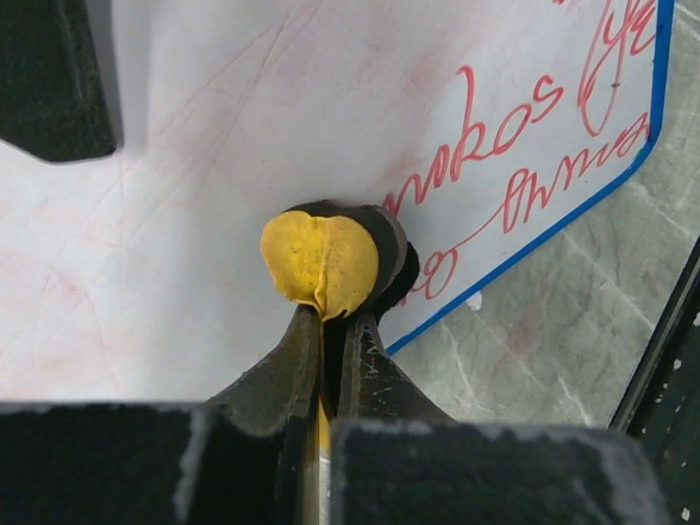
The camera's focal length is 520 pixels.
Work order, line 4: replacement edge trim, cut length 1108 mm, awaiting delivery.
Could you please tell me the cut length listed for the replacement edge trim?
The listed cut length is 1108 mm.

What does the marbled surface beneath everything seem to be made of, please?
It seems to be made of stone or a stone-look tile.

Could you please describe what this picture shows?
A dark gripper holds a yellow-faced, dark-sided object over a white board with a blue edge and red handwriting, which lies on a grey-green marbled surface.

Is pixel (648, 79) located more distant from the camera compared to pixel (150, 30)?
yep

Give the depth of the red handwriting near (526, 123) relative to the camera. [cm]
That's 16.0 centimetres.

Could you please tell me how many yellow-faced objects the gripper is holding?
The gripper is holding one.

